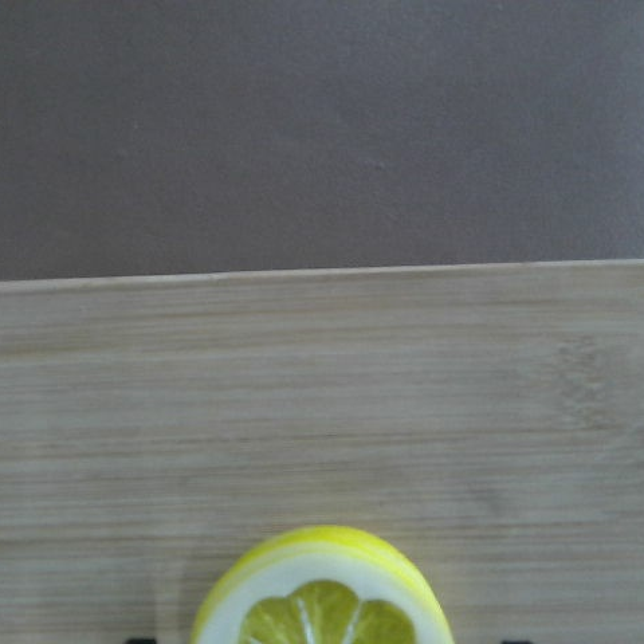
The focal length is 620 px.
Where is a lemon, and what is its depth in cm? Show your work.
Location: (321, 584)
Opposite edges: (215, 584), (428, 584)
Span in pixels = 428 - 215 = 213 px
True span ≈ 4.9 cm
Distance = focal length × true span / span in pixels = 620 × 4.9 / 213 = 14.3 cm
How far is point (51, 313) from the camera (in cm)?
16.1
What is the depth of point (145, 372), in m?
0.158
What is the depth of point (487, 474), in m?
0.154
